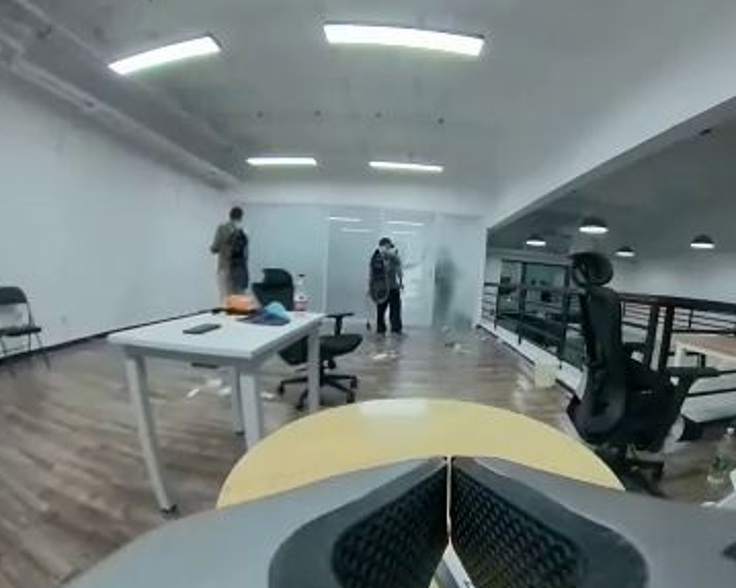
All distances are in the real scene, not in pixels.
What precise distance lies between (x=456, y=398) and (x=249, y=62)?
15.658 ft

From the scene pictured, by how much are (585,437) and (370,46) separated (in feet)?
13.999

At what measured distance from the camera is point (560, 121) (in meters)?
2.864

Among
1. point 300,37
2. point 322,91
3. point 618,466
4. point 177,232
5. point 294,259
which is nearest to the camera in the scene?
point 618,466

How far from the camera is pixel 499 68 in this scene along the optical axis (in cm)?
310.1

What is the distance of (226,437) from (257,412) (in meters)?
1.062

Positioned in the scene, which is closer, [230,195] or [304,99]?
[304,99]

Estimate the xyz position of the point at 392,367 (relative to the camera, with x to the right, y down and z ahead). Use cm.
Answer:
(25.0, 80.3, 331.5)

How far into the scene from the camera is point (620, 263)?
497.1 cm

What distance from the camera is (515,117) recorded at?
4139mm

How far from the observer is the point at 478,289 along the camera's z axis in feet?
18.770

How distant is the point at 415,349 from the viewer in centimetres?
417.8

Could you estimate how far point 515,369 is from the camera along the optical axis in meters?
3.263

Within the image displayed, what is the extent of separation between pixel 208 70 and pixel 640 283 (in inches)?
332.52

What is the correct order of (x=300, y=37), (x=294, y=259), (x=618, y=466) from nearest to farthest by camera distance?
(x=618, y=466) < (x=300, y=37) < (x=294, y=259)

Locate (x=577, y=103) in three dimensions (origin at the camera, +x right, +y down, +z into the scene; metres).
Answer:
(2.071, -2.076, 2.474)

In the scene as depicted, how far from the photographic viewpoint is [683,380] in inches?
29.78

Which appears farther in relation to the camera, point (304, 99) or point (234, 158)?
point (234, 158)

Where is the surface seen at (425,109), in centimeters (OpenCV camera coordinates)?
(79.3, -295.5, 448.8)

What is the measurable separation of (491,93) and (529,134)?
2.682 feet

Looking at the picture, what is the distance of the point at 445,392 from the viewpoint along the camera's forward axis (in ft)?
8.609

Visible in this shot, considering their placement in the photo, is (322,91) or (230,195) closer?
(322,91)

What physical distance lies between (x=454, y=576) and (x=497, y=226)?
5805 mm
